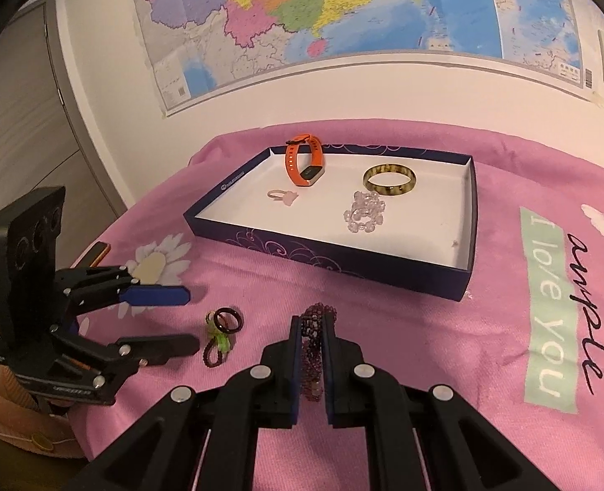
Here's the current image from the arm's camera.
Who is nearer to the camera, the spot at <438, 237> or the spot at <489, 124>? The spot at <438, 237>
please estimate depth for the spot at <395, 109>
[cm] 33.3 centimetres
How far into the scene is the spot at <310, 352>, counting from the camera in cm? 10.9 centimetres
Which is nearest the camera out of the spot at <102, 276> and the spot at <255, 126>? The spot at <102, 276>
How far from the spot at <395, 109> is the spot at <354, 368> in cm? 37.9 centimetres
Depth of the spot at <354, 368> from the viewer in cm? 7.7 centimetres
